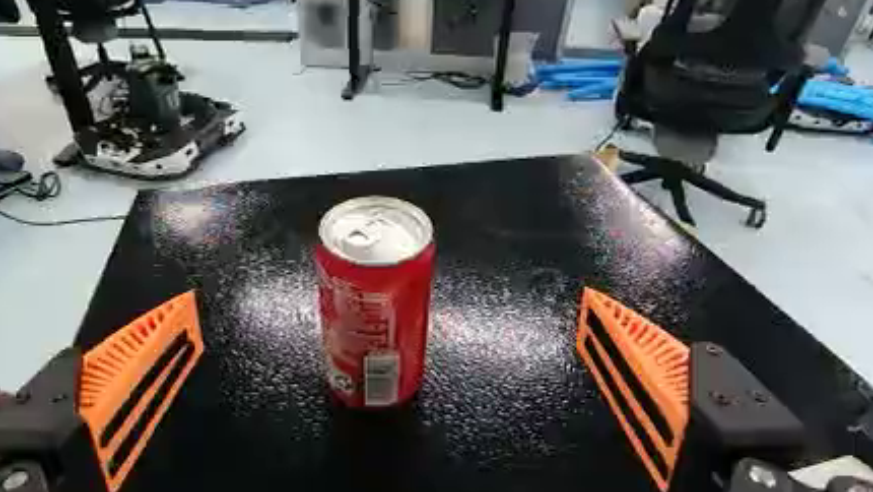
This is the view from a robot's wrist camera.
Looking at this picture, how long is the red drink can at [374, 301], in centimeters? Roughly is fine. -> 11cm
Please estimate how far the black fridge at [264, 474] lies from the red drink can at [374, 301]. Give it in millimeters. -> 105mm
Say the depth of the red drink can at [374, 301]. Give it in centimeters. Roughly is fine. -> 22cm
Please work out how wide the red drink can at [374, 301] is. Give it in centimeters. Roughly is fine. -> 6cm
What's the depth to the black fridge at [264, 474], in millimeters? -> 237mm
